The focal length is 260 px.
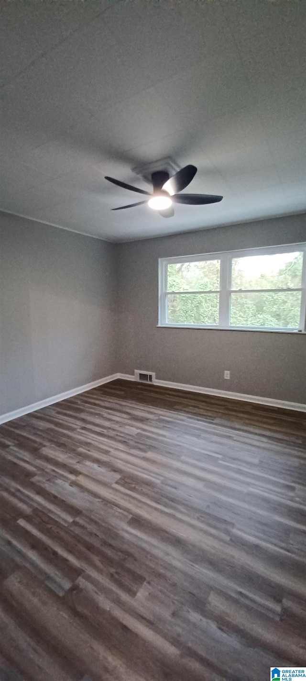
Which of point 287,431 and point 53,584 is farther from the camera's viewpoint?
point 287,431

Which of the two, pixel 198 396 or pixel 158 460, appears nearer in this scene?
pixel 158 460

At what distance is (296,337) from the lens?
339cm

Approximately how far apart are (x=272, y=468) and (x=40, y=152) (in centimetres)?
311

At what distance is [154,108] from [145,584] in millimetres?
2564

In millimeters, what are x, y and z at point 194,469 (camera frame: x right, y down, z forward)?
(361, 1122, 2287)

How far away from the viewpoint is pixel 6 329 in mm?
3168

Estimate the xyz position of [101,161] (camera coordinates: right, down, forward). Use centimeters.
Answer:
(-40, -137, 201)

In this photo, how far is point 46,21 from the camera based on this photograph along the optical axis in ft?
3.37

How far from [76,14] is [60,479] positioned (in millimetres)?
2681

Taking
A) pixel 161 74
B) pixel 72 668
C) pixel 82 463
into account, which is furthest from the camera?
pixel 82 463

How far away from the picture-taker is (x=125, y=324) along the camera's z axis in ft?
16.0

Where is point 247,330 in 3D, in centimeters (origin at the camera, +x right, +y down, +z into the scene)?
(134, -13, 370)

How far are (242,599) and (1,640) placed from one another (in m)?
1.10

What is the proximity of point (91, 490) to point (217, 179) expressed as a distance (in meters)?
2.81

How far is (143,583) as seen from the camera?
136 centimetres

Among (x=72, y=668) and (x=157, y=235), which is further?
(x=157, y=235)

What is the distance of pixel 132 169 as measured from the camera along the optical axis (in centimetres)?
215

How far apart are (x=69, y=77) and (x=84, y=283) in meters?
3.01

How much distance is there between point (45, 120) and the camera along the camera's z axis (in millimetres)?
1561

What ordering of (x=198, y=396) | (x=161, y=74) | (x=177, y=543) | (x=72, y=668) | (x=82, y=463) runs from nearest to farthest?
1. (x=72, y=668)
2. (x=161, y=74)
3. (x=177, y=543)
4. (x=82, y=463)
5. (x=198, y=396)

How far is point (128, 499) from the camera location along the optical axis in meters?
1.93

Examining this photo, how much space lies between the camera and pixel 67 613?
123cm
